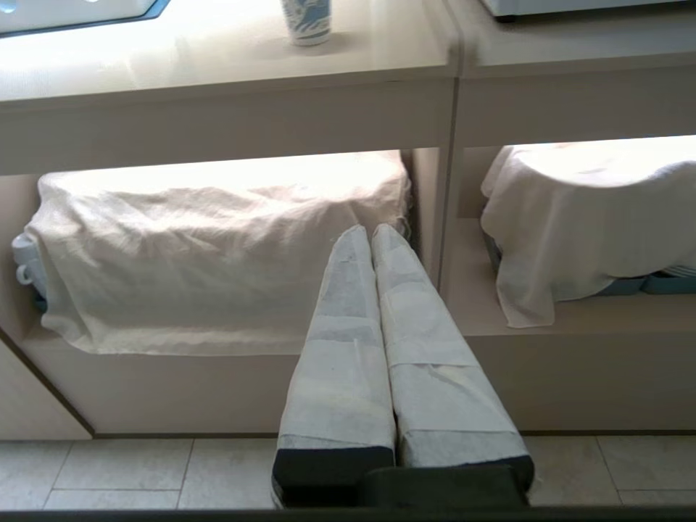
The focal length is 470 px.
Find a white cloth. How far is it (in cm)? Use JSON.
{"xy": [607, 211], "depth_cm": 77.3}
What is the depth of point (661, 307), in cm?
86.8
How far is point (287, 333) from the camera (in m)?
0.89
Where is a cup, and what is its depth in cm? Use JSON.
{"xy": [315, 27], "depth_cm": 59.2}
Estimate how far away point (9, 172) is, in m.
0.65
